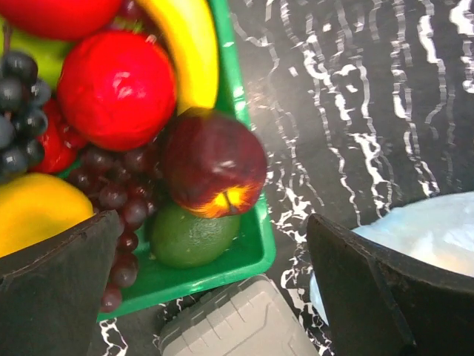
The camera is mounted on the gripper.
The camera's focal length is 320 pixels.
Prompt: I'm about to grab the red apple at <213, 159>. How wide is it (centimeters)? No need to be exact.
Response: I'd put it at 7 cm.

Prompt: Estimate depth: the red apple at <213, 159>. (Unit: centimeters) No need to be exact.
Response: I'd say 20 cm.

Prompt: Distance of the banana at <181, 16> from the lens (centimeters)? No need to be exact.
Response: 21 cm from the camera.

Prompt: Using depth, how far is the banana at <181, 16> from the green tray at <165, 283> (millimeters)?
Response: Best guess: 200 mm.

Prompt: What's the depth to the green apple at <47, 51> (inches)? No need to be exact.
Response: Close to 8 in.

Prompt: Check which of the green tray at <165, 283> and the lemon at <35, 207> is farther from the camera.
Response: The green tray is further.

